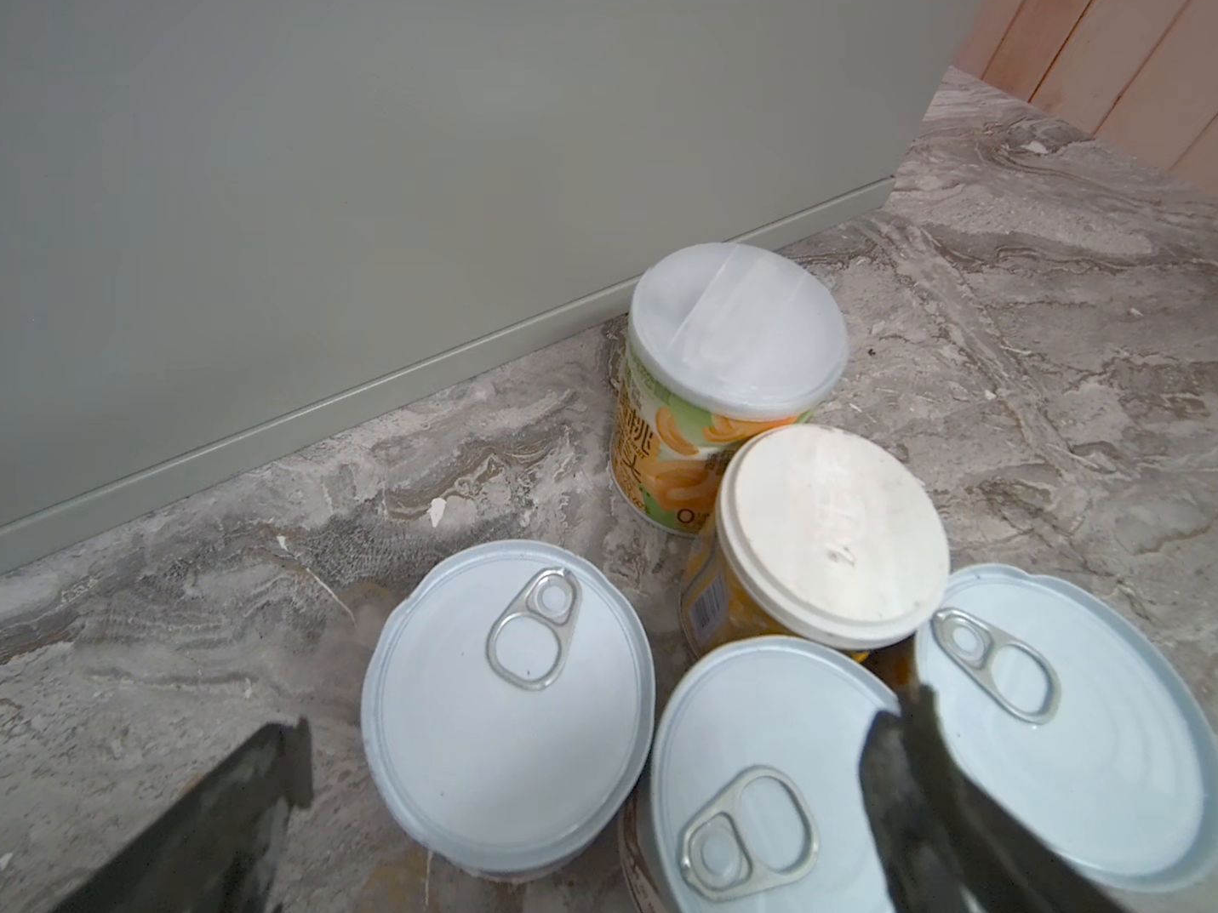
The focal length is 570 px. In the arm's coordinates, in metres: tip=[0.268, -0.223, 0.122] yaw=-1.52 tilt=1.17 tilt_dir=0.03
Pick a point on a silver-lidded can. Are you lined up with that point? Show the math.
Silver-lidded can: pixel (510, 676)
Where the gripper would land, going straight down: (562, 808)
Offset right in the image ~ -0.015 m
Offset up in the image ~ 0.028 m
Image right, in the arm's axes = (cos(yaw), sin(yaw)) = (cos(-1.52), sin(-1.52)) = (0.051, -0.999)
Image up, in the arm's axes = (-sin(yaw), cos(yaw)) = (0.999, 0.051)
Move = offset right * image right + offset up * image up = -0.015 * (0.051, -0.999) + 0.028 * (0.999, 0.051) = (0.027, 0.016) m
Target = tip + move = (0.268, -0.223) + (0.027, 0.016) = (0.295, -0.207) m
Distance to move = sqrt(0.027**2 + 0.016**2) = 0.031 m
Lined up (within 0.02 m)? 0.031 >= 0.02, so no
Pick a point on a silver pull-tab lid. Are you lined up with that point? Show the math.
Silver pull-tab lid: pixel (550, 598)
Where the gripper would land, going straight down: (562, 808)
Offset right in the image ~ -0.005 m
Offset up in the image ~ 0.048 m
Image right, in the arm's axes = (cos(yaw), sin(yaw)) = (cos(-1.52), sin(-1.52)) = (0.051, -0.999)
Image up, in the arm's axes = (-sin(yaw), cos(yaw)) = (0.999, 0.051)
Move = offset right * image right + offset up * image up = -0.005 * (0.051, -0.999) + 0.048 * (0.999, 0.051) = (0.048, 0.007) m
Target = tip + move = (0.268, -0.223) + (0.048, 0.007) = (0.316, -0.216) m
Distance to move = sqrt(0.048**2 + 0.007**2) = 0.049 m
Lined up (within 0.02 m)? 0.049 >= 0.02, so no
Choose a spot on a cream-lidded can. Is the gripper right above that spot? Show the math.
Cream-lidded can: pixel (737, 332)
Where the gripper would land, going straight down: (562, 808)
Offset right in the image ~ 0.057 m
Offset up in the image ~ 0.123 m
Image right, in the arm's axes = (cos(yaw), sin(yaw)) = (cos(-1.52), sin(-1.52)) = (0.051, -0.999)
Image up, in the arm's axes = (-sin(yaw), cos(yaw)) = (0.999, 0.051)
Move = offset right * image right + offset up * image up = 0.057 * (0.051, -0.999) + 0.123 * (0.999, 0.051) = (0.126, -0.051) m
Target = tip + move = (0.268, -0.223) + (0.126, -0.051) = (0.394, -0.274) m
Distance to move = sqrt(0.126**2 + (-0.051)**2) = 0.136 m
Lined up (within 0.02 m)? 0.136 >= 0.02, so no
